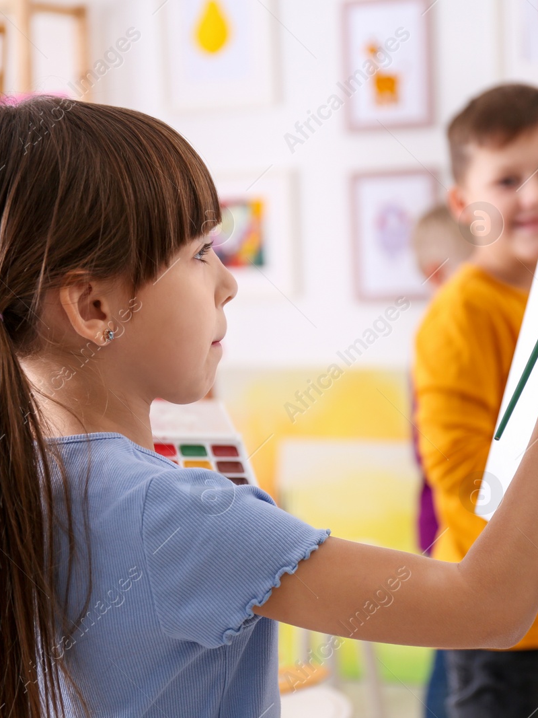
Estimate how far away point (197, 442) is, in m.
1.075
